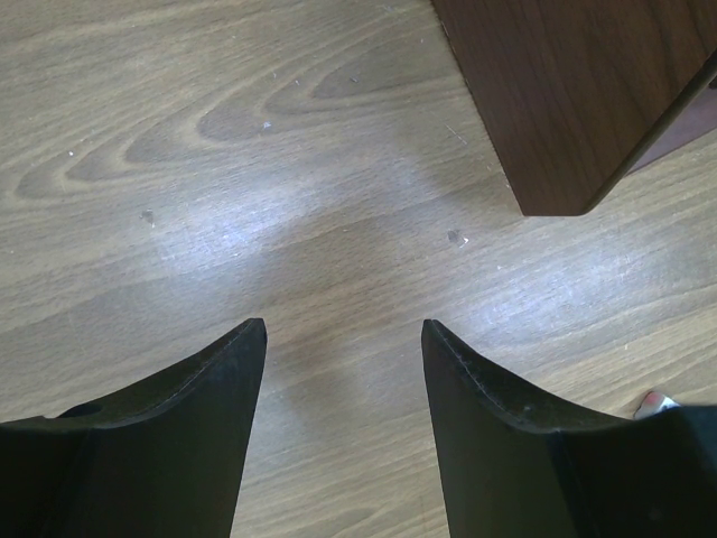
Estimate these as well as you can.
Looking at this photo, what's the depth of the surface at 206,256?
21.2 cm

What's the distance between the surface at 206,256 and the surface at 187,331?
3.8 cm

How far from the camera would you say the surface at 156,222 is?
20.8 cm

what is distance of the surface at 83,26 to the camera
19.6 cm

Along the viewing direction, how far away is the surface at 305,26?
20.7 cm

Estimate depth: the surface at 187,331.
21.4 cm

Let me know the depth of the surface at 497,119.
20.5 cm

